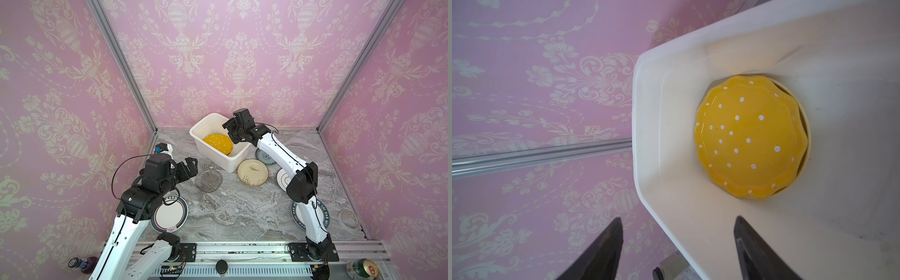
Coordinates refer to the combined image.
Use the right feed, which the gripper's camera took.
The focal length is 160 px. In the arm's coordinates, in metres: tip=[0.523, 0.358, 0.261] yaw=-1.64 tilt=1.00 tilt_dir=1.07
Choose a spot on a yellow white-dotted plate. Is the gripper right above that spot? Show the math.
Yellow white-dotted plate: pixel (750, 138)
Where the gripper would land: (797, 166)
Offset right in the picture ≈ -0.069 m
Offset up in the picture ≈ 0.028 m
Picture right, in the arm's axes = (cos(yaw), sin(yaw)) = (cos(-1.64), sin(-1.64)) = (-0.069, -0.998)
Picture up, in the arm's axes = (-sin(yaw), cos(yaw)) = (0.998, -0.069)
Move = offset right × picture right + offset up × picture up = -0.069 × (-0.069, -0.998) + 0.028 × (0.998, -0.069) = (0.033, 0.067) m
Goal = tip + move = (0.523, 0.358) + (0.033, 0.067) = (0.556, 0.425) m
Length of the move = √(0.033² + 0.067²) = 0.075 m
Lined up (within 0.02 m)? 0.075 ≥ 0.02, so no
